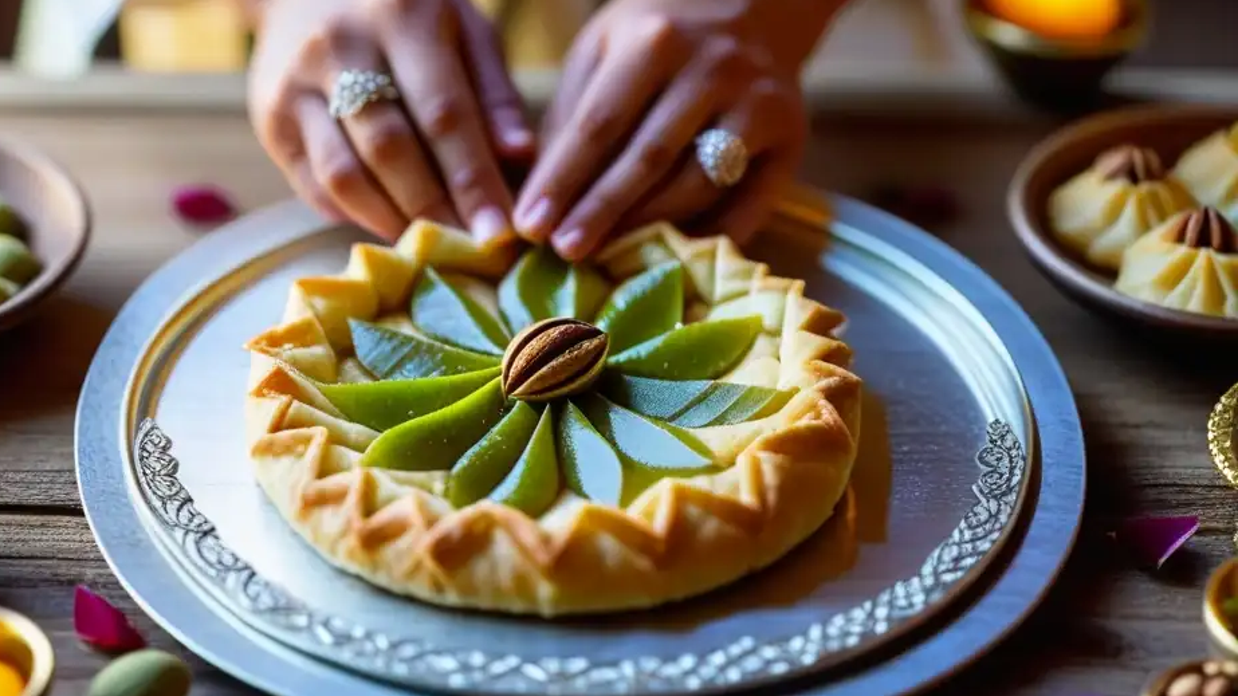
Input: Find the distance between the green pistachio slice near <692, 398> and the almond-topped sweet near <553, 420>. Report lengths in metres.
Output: About 0.049 metres apart.
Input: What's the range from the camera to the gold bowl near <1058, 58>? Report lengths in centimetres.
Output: About 103.4 centimetres from the camera.
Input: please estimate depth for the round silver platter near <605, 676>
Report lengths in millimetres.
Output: It's roughly 701 millimetres from the lens.
